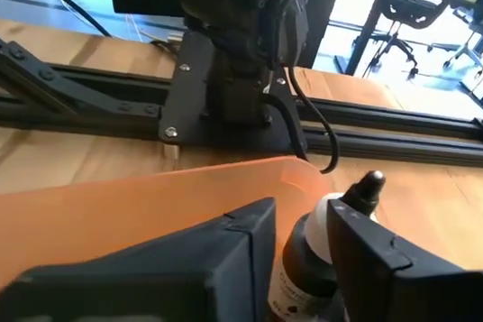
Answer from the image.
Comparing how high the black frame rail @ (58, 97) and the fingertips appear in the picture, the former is higher.
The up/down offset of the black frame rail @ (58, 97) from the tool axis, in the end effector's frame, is 2.4 cm up.
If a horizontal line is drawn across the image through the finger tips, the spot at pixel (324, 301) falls below it.
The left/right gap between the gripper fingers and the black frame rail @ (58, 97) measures 17.3 cm to the left.
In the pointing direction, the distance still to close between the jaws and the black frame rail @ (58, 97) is 11.9 cm.
